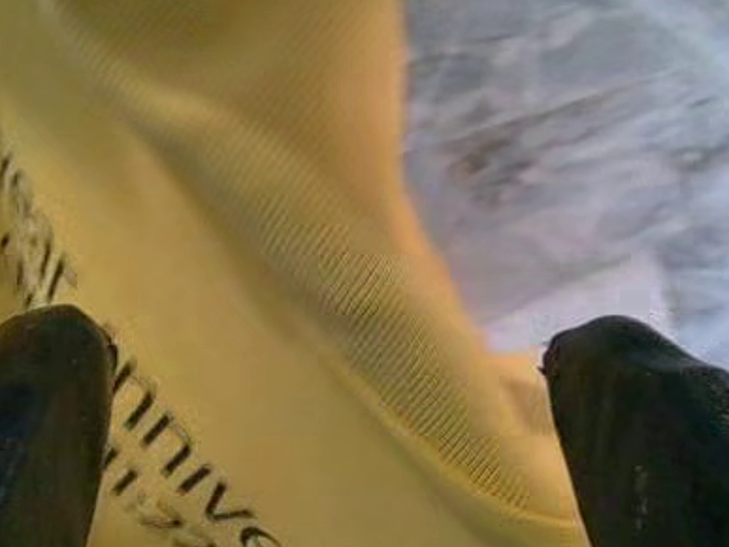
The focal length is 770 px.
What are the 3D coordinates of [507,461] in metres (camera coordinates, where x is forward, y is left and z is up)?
(0.108, -0.020, -0.027)

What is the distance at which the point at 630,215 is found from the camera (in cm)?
125.5

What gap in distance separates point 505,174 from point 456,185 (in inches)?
3.93

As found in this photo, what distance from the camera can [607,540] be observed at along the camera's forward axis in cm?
8.0

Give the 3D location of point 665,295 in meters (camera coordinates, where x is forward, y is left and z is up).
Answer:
(1.177, -0.451, -0.035)

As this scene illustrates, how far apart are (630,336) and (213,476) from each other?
0.398 ft

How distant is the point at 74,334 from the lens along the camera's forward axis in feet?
0.27

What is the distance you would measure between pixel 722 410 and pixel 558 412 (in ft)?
0.07

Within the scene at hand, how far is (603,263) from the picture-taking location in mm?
1170

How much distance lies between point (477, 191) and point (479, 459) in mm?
1072

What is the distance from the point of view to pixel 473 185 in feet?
3.82

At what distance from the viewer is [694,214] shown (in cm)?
131.4

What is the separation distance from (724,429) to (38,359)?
0.215ft

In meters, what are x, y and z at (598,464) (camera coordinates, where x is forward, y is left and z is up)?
(0.083, -0.025, -0.021)

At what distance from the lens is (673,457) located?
7.2cm

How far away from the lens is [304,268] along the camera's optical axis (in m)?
0.11

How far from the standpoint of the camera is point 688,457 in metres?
0.07
